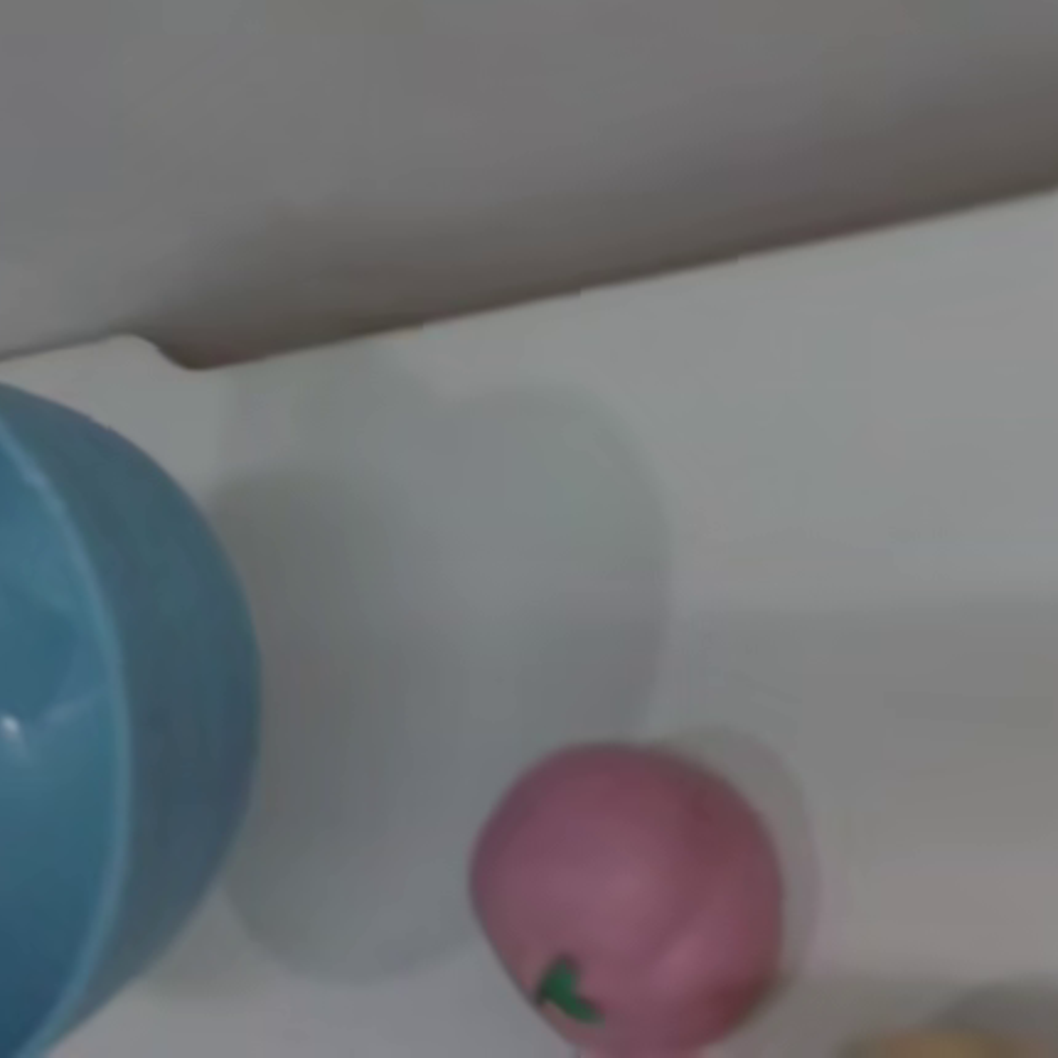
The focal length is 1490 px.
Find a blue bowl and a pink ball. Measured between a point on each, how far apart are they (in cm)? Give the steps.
Blue bowl: at (25, 707), depth ~ 36.6 cm
Pink ball: at (626, 884), depth ~ 28.4 cm
Difference across the image ~ 14.6 cm
Depth difference = 36.6 - 28.4 = 8.2 cm
Total distance = sqrt(difference across the image**2 + depth difference**2) = sqrt(14.6**2 + 8.2**2) = 16.7 cm
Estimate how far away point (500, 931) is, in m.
0.298
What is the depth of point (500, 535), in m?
0.404
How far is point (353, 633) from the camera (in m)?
0.420
